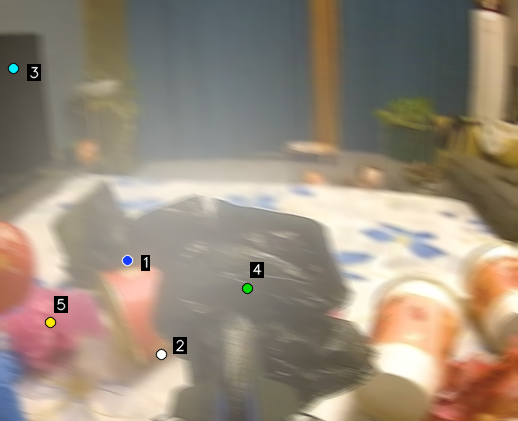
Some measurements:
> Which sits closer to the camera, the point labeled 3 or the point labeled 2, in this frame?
The point labeled 2.
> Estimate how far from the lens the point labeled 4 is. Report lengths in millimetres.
Around 124 mm.
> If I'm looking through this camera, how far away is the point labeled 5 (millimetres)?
Around 217 mm.
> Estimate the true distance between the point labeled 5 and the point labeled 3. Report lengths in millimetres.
Around 1836 mm.
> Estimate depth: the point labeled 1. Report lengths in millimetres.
Around 292 mm.
